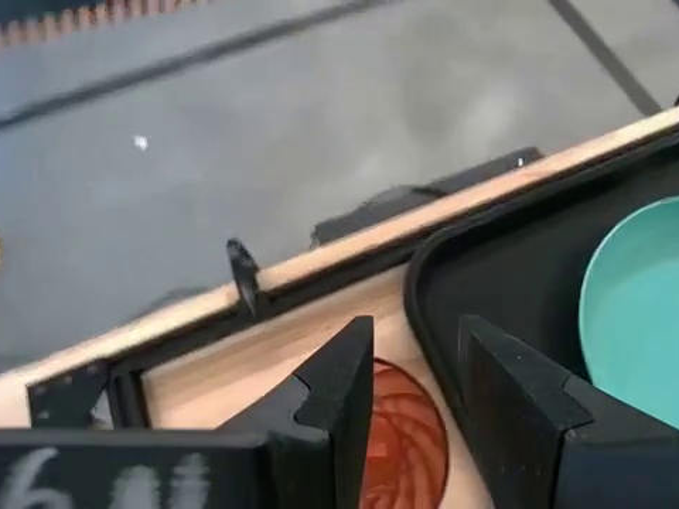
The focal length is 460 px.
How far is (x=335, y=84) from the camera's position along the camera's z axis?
166.7 cm

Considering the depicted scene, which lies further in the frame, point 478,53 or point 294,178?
point 478,53

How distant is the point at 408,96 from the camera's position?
5.306ft

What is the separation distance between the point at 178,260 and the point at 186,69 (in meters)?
0.778

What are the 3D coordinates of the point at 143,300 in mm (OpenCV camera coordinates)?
(-557, 132, 1362)

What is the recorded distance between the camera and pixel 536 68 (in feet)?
5.344

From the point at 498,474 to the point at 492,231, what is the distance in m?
0.345

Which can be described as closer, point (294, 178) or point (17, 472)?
point (17, 472)

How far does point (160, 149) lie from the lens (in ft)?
5.251

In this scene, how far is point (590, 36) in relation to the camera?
5.499 ft

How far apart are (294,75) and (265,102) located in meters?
0.158

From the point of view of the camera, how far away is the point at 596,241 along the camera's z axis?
0.398m

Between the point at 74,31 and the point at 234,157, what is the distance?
918 mm

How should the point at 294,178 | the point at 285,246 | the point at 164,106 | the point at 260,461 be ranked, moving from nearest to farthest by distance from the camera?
1. the point at 260,461
2. the point at 285,246
3. the point at 294,178
4. the point at 164,106

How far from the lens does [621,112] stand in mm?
1516

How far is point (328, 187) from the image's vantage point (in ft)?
4.863

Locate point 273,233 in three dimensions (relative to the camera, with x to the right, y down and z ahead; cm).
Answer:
(-19.7, -6.2, 142.4)
